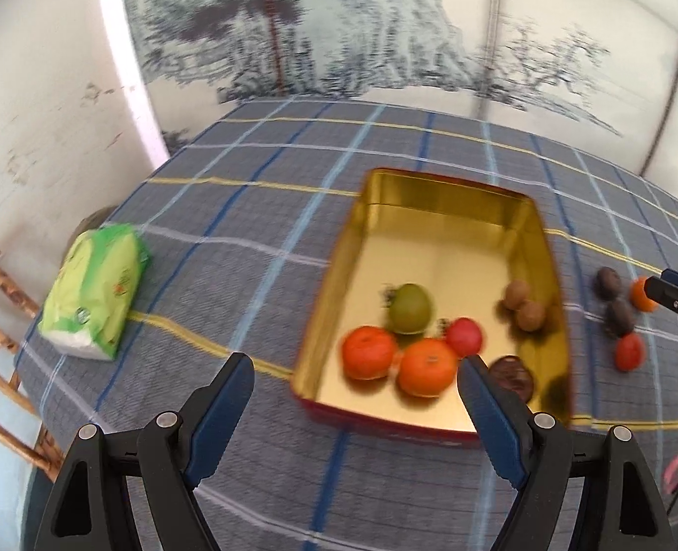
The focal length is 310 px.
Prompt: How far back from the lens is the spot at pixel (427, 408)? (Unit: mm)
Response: roughly 192 mm

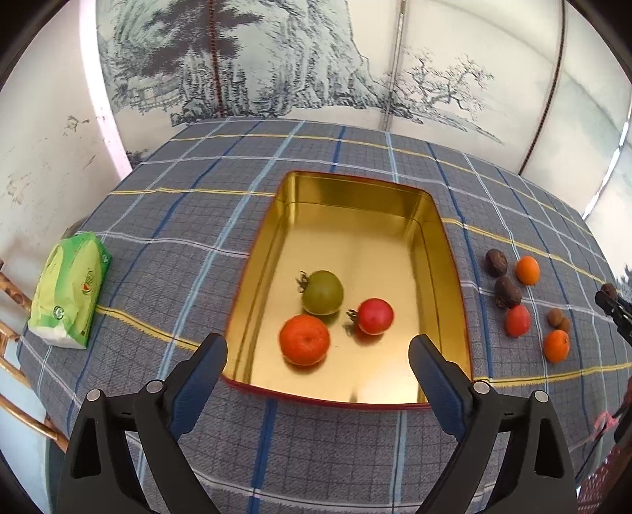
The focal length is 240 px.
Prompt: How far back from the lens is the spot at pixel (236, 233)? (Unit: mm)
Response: roughly 273 mm

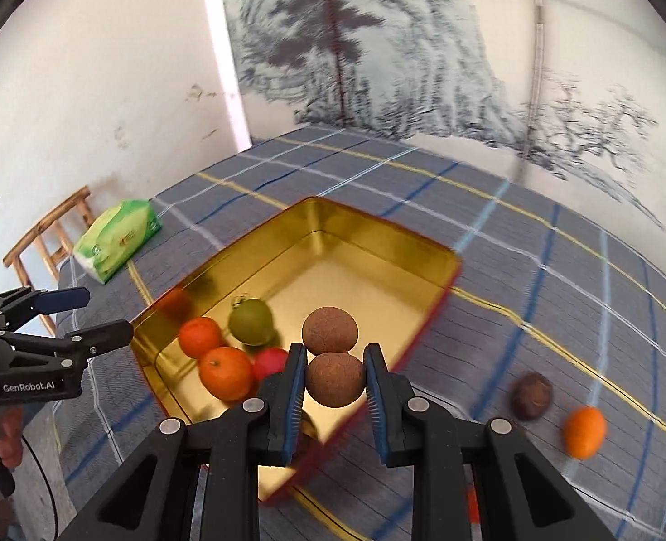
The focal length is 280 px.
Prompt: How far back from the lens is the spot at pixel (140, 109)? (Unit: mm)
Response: roughly 702 mm

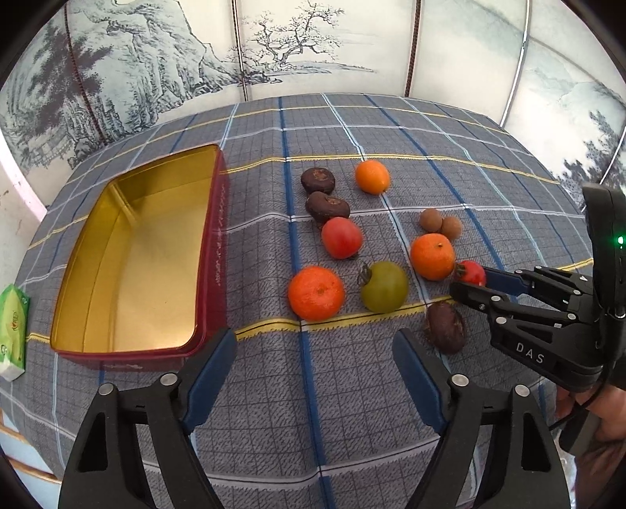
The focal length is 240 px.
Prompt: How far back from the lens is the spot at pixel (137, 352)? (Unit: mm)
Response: roughly 113 mm

